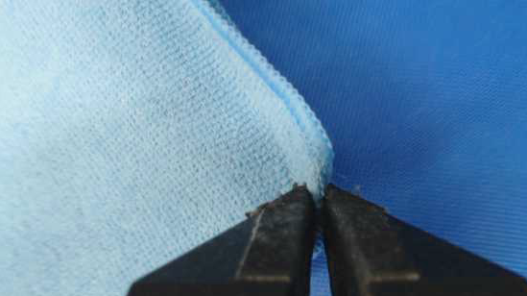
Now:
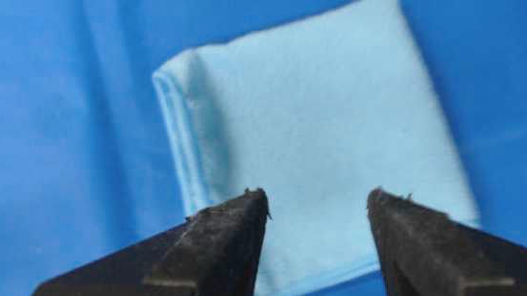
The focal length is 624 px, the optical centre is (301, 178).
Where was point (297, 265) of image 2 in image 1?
out of view
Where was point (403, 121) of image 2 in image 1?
out of view
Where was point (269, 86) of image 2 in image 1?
out of view
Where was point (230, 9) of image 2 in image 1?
out of view
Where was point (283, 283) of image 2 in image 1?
out of view
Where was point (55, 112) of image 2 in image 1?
out of view
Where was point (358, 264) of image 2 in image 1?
out of view
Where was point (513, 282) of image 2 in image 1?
on the gripper
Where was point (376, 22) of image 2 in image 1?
out of view
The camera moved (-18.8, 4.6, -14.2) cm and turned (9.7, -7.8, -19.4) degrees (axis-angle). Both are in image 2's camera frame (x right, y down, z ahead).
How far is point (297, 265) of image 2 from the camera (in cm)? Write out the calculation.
Same point in image 1: out of view, so can't triangulate
Depth by eye ≈ 32.9 cm
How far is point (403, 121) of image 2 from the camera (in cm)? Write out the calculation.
Same point in image 1: out of view, so can't triangulate
Depth by eye ≈ 34.6 cm
